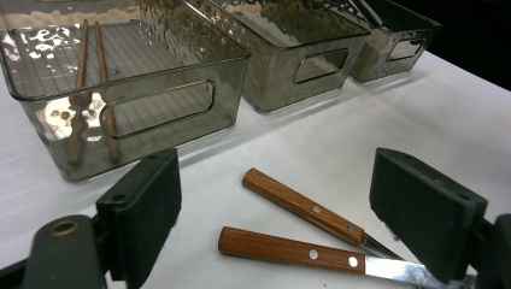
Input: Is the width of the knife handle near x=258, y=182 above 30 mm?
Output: No
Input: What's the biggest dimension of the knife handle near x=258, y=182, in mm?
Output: Roughly 98 mm at its longest.
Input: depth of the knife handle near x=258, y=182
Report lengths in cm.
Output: Roughly 20.7 cm.
